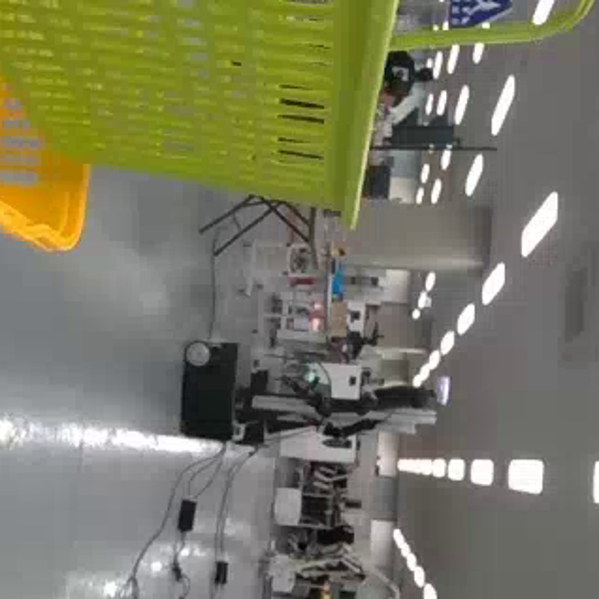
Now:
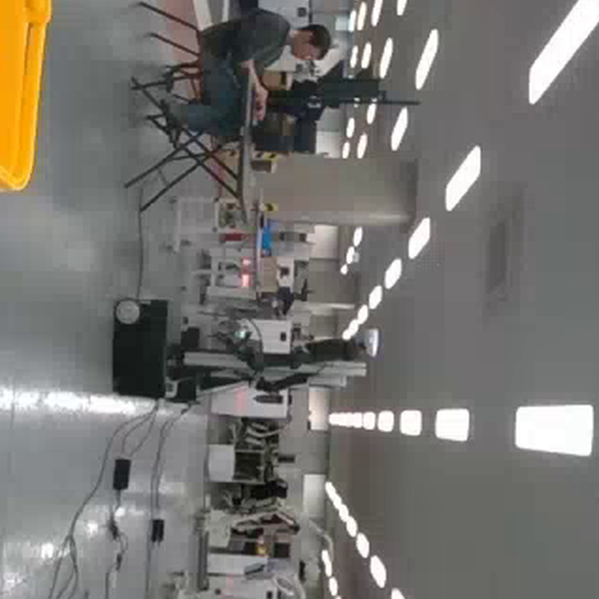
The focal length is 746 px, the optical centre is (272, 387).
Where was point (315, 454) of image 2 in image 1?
[383, 501]
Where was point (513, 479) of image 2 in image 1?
[591, 536]
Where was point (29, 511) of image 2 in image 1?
[93, 550]
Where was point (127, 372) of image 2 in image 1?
[195, 414]
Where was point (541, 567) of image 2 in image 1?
out of view
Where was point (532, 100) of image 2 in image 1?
out of view
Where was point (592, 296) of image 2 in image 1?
out of view
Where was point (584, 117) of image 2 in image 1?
out of view
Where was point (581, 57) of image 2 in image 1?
out of view
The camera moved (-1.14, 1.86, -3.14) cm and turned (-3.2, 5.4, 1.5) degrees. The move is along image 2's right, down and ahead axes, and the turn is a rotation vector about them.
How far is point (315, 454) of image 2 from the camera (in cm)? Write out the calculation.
Match in image 1: (383, 501)
Lens distortion: small
Without the rotation = (383, 501) rotated by (3.2, -5.4, -1.5) degrees = (314, 456)
Parallax in y = 456 - 454 = 2 px, too small to triangulate
Depth by eye ≈ 945.4 cm
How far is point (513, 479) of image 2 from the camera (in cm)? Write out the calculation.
Match in image 1: (591, 536)
Lens distortion: small
Without the rotation = (591, 536) rotated by (3.2, -5.4, -1.5) degrees = (511, 482)
Parallax in y = 482 - 479 = 3 px, too small to triangulate
Depth by eye ≈ 514.6 cm
